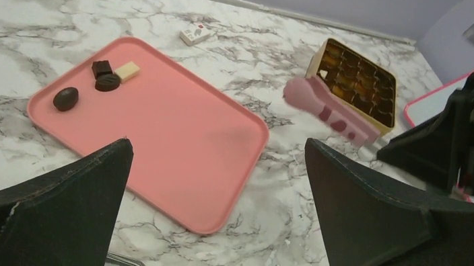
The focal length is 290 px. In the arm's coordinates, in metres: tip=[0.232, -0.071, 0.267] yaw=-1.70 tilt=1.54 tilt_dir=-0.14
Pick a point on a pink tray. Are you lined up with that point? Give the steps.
Pink tray: at (198, 138)
Where the gripper would land if lowered vertically: (153, 253)
Error right in the image ≈ 0.043 m
Error up in the image ≈ 0.165 m
Image right, in the arm's axes = (cos(yaw), sin(yaw)) = (cos(-1.70), sin(-1.70)) = (-0.129, -0.992)
Image up, in the arm's axes = (-sin(yaw), cos(yaw)) = (0.992, -0.129)
Move = error right × image right + error up × image up = 0.043 × (-0.129, -0.992) + 0.165 × (0.992, -0.129) = (0.158, -0.064) m
Target = tip + move = (0.232, -0.071) + (0.158, -0.064) = (0.390, -0.135) m
Distance to move = √(0.158² + (-0.064)²) = 0.170 m
Lined up (within 0.02 m)? 0.170 ≥ 0.02, so no
